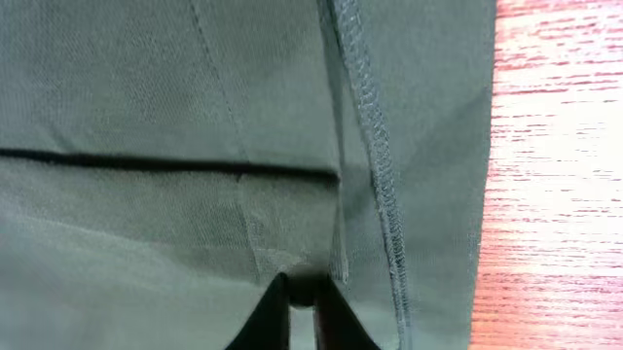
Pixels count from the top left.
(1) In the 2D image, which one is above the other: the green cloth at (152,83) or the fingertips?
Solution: the green cloth at (152,83)
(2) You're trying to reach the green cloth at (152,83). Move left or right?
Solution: left
